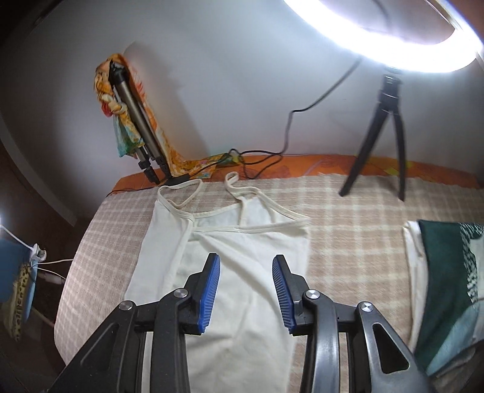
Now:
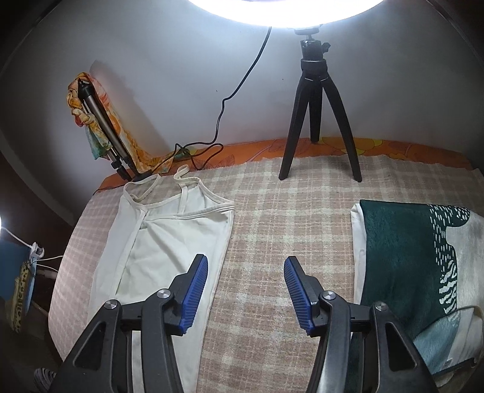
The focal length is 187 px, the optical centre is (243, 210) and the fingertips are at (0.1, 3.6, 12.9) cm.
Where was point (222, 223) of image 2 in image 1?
[300, 239]
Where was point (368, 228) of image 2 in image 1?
[428, 243]
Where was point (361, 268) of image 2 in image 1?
[419, 274]
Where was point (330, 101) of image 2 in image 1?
[396, 131]
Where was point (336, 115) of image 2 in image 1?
[398, 144]
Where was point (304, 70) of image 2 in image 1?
[383, 102]
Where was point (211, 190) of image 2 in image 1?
[277, 203]
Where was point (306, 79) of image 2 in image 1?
[382, 110]
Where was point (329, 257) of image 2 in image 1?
[392, 267]
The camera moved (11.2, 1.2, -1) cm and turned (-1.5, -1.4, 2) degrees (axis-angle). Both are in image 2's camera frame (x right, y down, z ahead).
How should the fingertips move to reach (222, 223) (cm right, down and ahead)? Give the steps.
In image 1: (300, 239)
Lens distortion: small
Without the rotation = (300, 239) rotated by (1.5, 1.4, -2) degrees = (306, 232)
Disparity in x = 306 - 222 = 84 px
Pixels from centre = 306 - 243 = 63 px
Depth = (focal length * move right - pixels from centre * move ahead) / disparity = (187 * 11.2 - 63 * (-1)) / 84 = (2094.4 - (-63)) / 84 = 2157.4 / 84 = 25.7 cm
Right of the camera = (x - centre x) * depth / focal length = (222 - 243) * 25.7 / 187 = -2.9 cm
Down from the camera = (y - centre y) * depth / focal length = (223 - 210) * 25.7 / 187 = 1.8 cm
From the fingertips = (right, down, depth) - fingertips = (-2.9, 1.8, 25.7) - (0.1, 3.6, 12.9) = (-3.0, -1.8, 12.8) cm
Would closing now pinch that exact spot? no
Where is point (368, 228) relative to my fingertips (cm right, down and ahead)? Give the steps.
In image 1: (428, 243)
Lens distortion: too large to triangulate
Depth by eye ~ 14.9 cm
Right of the camera ~ 11.9 cm
Down from the camera ~ 1.8 cm
From the fingertips = (right, down, depth) - fingertips = (11.9, 1.8, 14.9) - (0.1, 3.6, 12.9) = (11.8, -1.8, 2.0) cm
Would closing now pinch that exact spot? no
